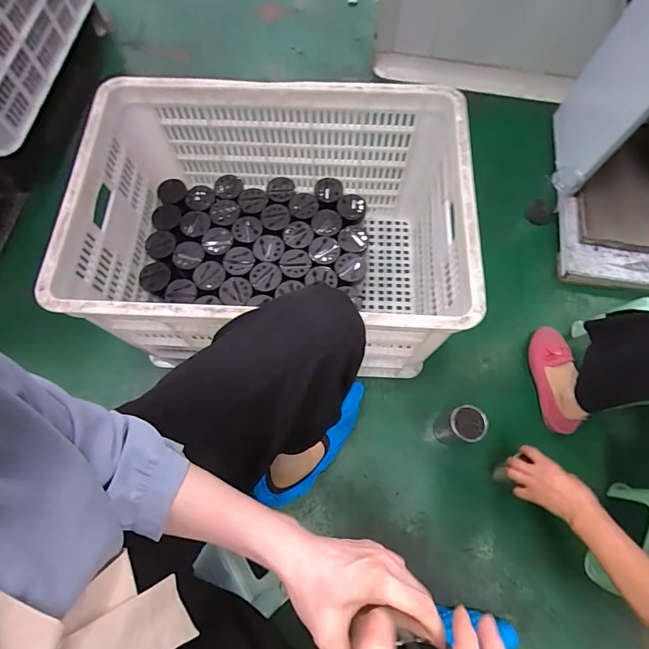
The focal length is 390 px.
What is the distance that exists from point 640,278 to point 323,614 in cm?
93.3

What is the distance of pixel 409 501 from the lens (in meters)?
0.749

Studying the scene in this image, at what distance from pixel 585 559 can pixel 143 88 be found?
3.617ft

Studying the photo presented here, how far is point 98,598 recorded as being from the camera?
31.7cm

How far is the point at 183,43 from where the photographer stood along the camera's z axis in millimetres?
1224

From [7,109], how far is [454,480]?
45.01 inches

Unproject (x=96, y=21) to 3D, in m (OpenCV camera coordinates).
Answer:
(-0.601, -0.801, 1.032)

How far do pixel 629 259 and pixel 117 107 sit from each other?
1049 mm

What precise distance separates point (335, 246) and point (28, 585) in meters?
0.644

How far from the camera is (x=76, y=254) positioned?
578 mm

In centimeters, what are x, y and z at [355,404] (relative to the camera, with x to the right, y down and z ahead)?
(6.2, 16.0, 78.0)

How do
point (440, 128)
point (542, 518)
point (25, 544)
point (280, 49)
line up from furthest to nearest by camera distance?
point (280, 49) > point (542, 518) > point (440, 128) > point (25, 544)

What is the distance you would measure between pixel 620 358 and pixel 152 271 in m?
0.826

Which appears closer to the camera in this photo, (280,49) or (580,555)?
(580,555)

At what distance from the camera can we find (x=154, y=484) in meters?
0.382

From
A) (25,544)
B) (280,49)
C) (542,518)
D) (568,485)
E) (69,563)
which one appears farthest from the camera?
(280,49)

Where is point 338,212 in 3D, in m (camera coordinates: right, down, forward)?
(0.028, -0.225, 0.786)

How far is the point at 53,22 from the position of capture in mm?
846

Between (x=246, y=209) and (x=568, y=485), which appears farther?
(x=246, y=209)

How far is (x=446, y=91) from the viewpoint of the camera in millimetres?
610

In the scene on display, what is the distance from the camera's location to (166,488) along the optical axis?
383 millimetres

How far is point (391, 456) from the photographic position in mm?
772

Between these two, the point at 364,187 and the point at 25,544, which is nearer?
the point at 25,544
